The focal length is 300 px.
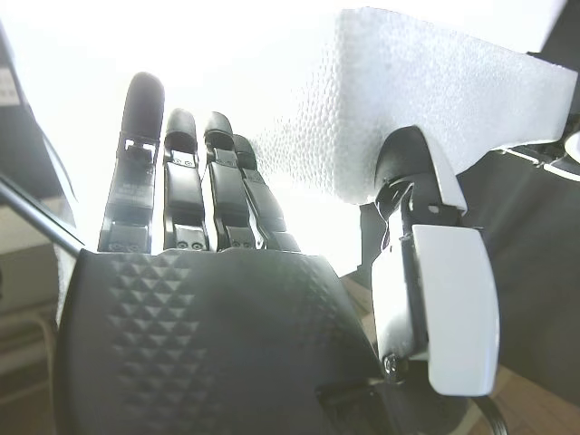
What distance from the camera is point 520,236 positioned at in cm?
85.0

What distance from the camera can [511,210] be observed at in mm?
830

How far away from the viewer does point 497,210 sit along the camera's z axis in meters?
0.845
